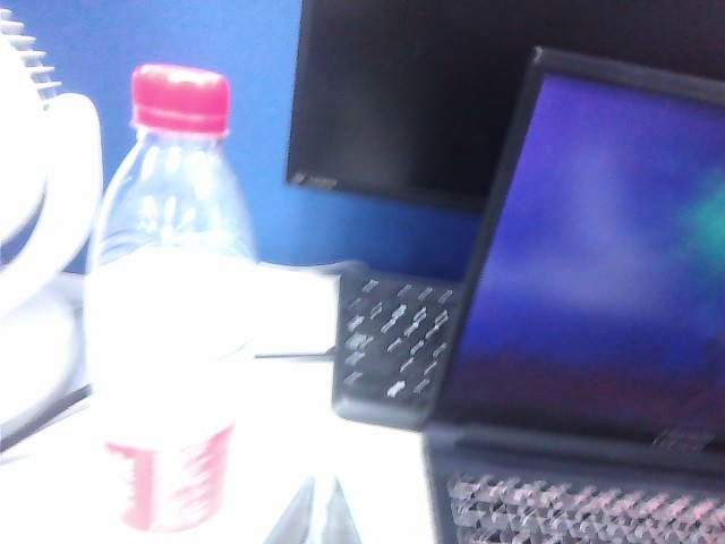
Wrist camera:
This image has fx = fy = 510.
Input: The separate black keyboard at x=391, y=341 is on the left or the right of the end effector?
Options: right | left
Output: right
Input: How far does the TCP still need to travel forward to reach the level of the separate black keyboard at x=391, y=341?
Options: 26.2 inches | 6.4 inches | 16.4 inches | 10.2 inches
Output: 10.2 inches
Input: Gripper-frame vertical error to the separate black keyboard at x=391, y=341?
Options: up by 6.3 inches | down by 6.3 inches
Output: down by 6.3 inches
